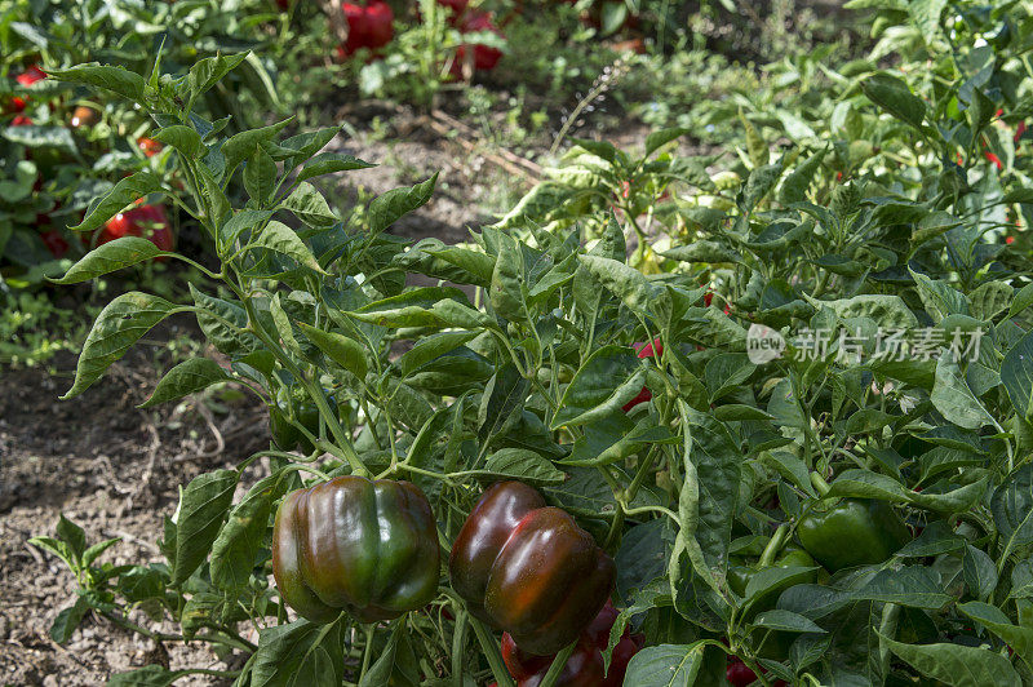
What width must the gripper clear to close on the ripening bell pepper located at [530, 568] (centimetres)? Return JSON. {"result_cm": 7.7}
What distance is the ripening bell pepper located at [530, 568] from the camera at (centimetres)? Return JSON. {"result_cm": 79.4}
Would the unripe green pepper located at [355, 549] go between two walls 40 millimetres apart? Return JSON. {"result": false}
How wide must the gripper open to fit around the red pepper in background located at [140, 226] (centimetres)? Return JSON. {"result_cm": 8.2}
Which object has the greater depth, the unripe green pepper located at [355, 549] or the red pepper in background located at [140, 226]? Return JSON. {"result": "red pepper in background"}
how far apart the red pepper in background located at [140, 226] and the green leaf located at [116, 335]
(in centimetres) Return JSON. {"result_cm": 98.9}
